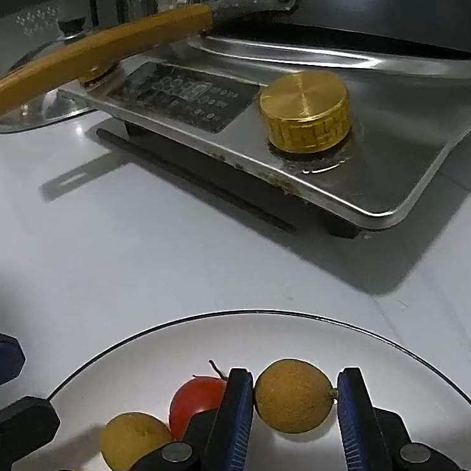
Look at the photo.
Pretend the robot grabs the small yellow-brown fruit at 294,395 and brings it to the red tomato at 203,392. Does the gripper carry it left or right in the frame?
left

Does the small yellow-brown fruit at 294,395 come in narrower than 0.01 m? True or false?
false

